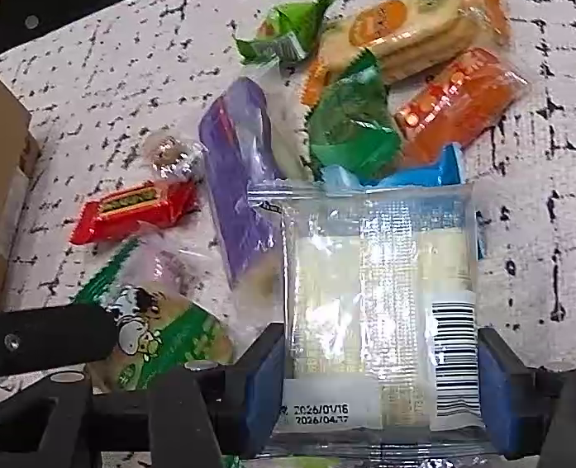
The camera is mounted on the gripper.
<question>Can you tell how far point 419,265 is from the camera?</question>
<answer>13.9 centimetres</answer>
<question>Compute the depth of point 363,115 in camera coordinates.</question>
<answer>25.5 centimetres</answer>
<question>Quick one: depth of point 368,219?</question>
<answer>14.7 centimetres</answer>
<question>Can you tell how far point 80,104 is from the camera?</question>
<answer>45.3 centimetres</answer>
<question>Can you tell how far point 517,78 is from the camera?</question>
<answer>23.6 centimetres</answer>
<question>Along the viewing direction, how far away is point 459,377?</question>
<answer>12.6 centimetres</answer>
